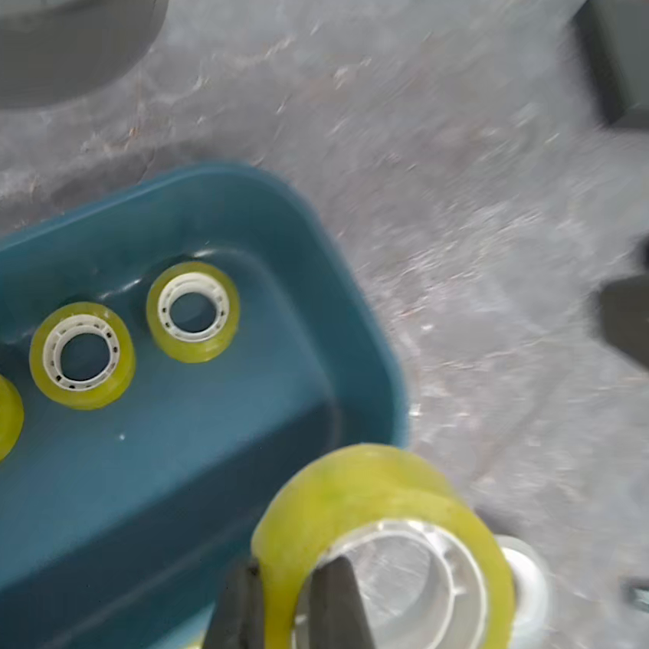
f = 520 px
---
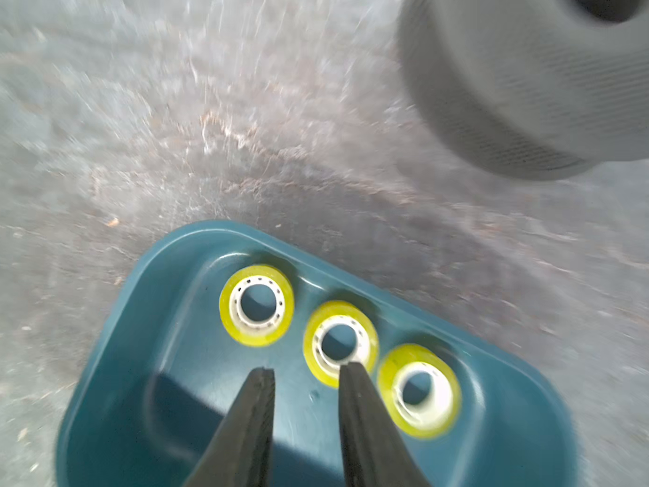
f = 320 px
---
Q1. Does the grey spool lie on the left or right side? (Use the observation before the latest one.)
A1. left

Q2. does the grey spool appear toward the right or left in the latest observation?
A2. right

